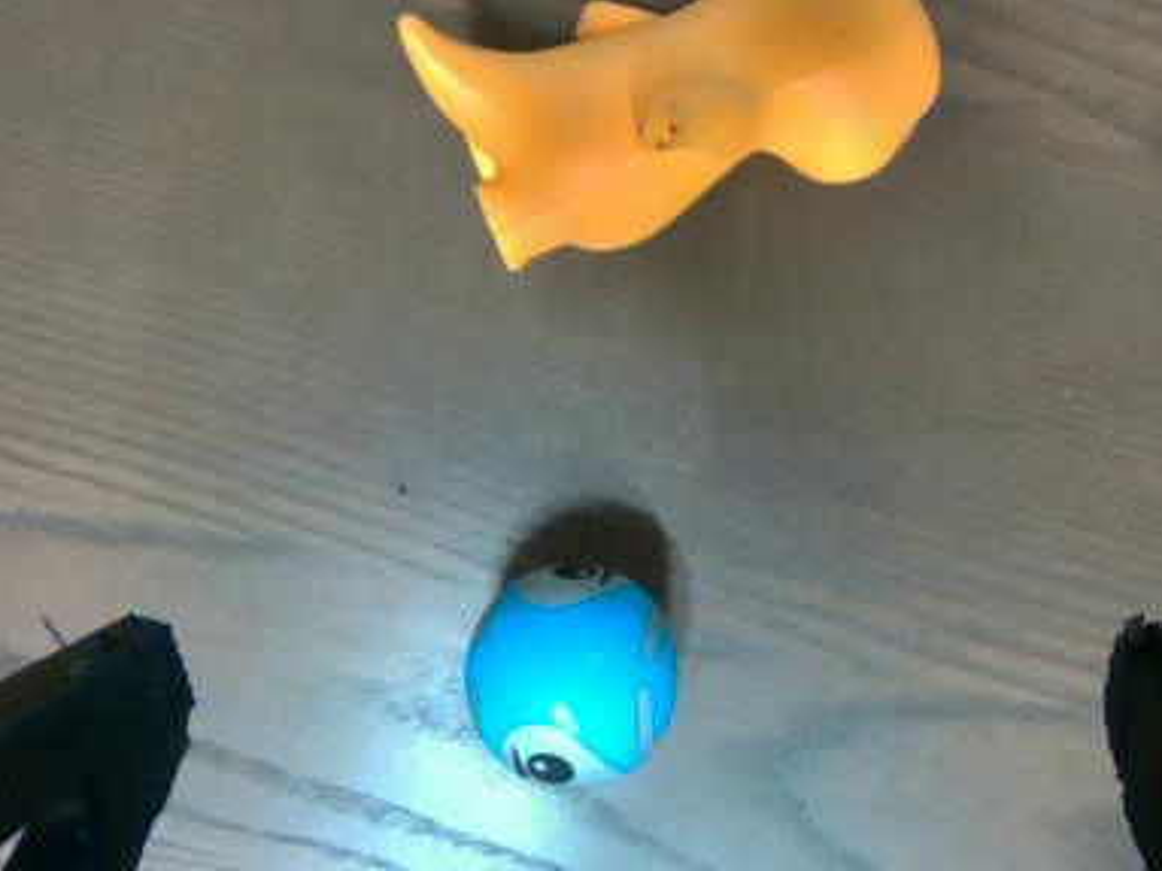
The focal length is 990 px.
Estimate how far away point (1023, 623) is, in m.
0.311
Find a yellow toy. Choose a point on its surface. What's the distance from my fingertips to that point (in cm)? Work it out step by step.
Where the fingertips would meet: pixel (625, 675), depth ≈ 9.5 cm
Yellow toy: pixel (787, 68), depth ≈ 26.2 cm
Ahead = object depth - fingertip depth = 26.2 - 9.5 = 16.7 cm
Right of the fingertips ≈ 4.1 cm
Down from the fingertips ≈ -10.2 cm
Total distance = √(ahead² + right² + down²) = √(16.7² + 4.1² + (-10.2)²) = 20.0 cm
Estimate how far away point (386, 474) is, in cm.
31.0
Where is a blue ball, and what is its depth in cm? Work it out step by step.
Position in the image: (571, 660)
Edge pixels: (571, 565), (571, 784)
Apparent size = 784 - 565 = 219 px
Actual size ≈ 5.5 cm
Distance = focal length · actual size / apparent size = 990 · 5.5 / 219 = 24.9 cm
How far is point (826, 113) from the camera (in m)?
0.268
